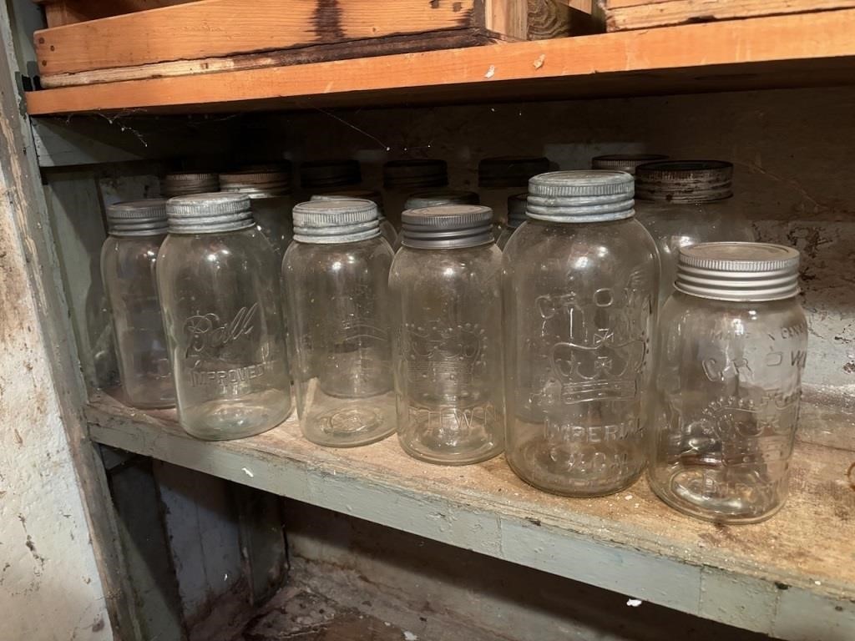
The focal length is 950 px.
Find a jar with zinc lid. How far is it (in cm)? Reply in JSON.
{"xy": [579, 335], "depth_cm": 65.4}
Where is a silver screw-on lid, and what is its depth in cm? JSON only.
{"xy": [738, 271], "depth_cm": 56.8}
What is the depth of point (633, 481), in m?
0.65
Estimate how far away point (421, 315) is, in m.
0.72
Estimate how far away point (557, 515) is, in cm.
61.0
